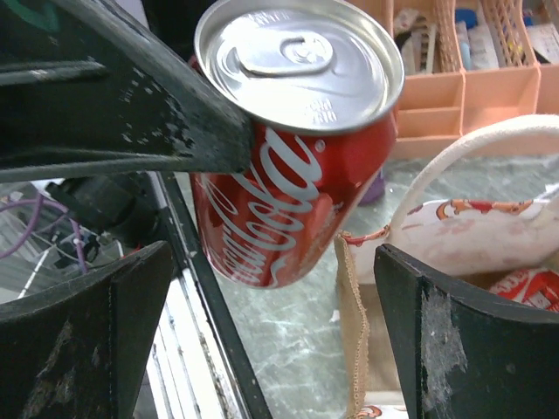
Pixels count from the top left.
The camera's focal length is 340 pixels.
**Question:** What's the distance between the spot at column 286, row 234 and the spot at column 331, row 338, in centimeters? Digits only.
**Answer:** 31.6

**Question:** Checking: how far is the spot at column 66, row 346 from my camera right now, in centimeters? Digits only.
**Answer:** 7.8

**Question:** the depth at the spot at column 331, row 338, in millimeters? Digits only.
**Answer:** 383

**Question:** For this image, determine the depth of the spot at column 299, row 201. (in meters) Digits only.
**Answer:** 0.088

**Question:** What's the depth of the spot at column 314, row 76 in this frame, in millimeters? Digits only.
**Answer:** 81

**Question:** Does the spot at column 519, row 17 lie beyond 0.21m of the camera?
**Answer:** Yes.

